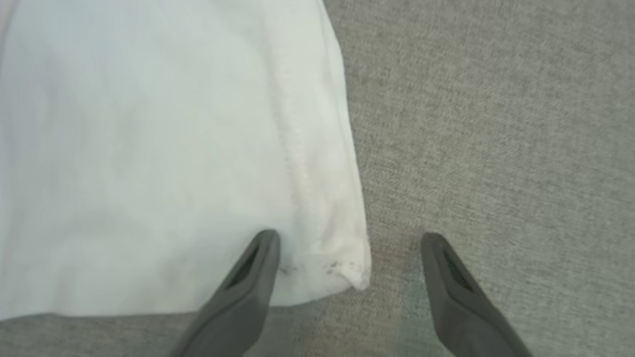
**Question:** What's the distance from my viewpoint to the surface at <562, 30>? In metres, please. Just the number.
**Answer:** 0.122

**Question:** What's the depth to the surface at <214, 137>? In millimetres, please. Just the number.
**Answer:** 104

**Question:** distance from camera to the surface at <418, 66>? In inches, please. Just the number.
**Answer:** 4.5

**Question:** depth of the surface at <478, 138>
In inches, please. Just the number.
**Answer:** 4.4

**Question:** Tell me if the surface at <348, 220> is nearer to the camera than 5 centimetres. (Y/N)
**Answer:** N

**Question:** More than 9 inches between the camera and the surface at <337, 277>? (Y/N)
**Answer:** N

